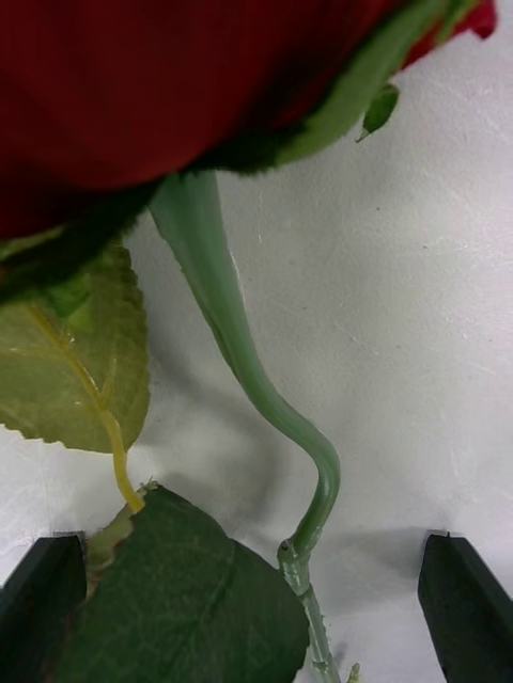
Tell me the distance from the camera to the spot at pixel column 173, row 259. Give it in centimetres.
7.6cm
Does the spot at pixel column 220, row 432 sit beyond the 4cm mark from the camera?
yes
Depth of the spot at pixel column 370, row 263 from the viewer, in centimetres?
7.7cm
